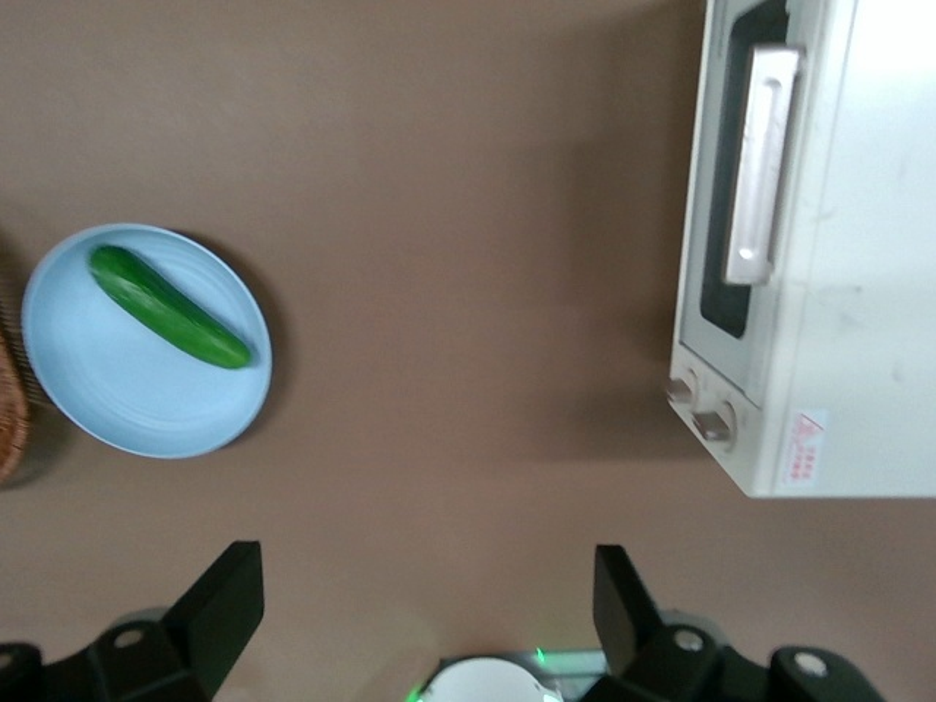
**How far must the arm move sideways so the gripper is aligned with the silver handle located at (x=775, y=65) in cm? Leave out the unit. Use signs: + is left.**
-17.5

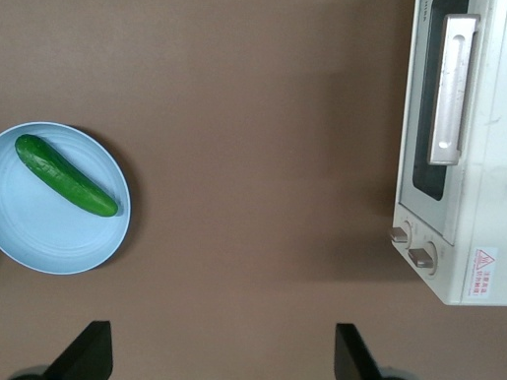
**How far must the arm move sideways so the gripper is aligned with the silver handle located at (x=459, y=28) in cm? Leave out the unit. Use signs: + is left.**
-18.7

